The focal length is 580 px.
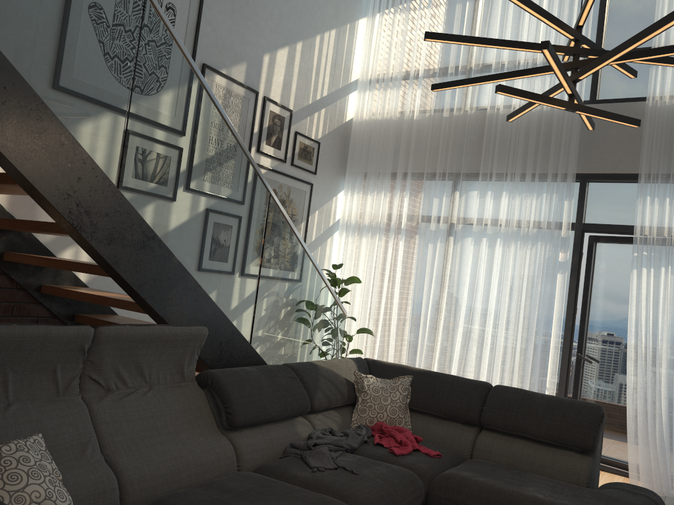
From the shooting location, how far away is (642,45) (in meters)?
5.07

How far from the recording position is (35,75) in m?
2.25

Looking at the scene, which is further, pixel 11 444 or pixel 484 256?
pixel 484 256

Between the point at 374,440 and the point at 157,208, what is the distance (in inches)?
67.7

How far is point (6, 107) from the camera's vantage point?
7.00 feet

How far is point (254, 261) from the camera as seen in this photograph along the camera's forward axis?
3.42 m

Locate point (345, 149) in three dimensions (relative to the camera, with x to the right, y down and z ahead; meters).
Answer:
(0.10, -1.11, 6.29)

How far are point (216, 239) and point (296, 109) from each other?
2703mm

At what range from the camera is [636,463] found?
4.18 metres

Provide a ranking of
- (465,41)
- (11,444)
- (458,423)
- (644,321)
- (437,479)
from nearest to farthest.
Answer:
(11,444) → (465,41) → (437,479) → (458,423) → (644,321)

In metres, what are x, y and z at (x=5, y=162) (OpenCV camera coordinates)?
(-1.23, -0.34, 2.17)

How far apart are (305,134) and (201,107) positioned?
273 cm

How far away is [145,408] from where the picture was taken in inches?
99.0

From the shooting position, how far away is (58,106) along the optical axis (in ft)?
7.69

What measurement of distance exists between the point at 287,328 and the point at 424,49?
3.45 m

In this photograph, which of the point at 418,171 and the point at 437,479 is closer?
the point at 437,479

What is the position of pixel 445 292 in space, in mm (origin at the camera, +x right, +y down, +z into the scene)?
(1036, 381, 5587)

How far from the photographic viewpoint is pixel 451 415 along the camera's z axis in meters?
3.60

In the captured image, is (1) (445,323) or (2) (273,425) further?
(1) (445,323)

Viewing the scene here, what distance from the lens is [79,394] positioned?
2356 mm

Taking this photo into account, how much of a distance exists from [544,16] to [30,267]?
3073 mm

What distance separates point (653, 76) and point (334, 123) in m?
2.92

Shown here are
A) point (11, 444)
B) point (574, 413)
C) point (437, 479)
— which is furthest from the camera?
point (574, 413)
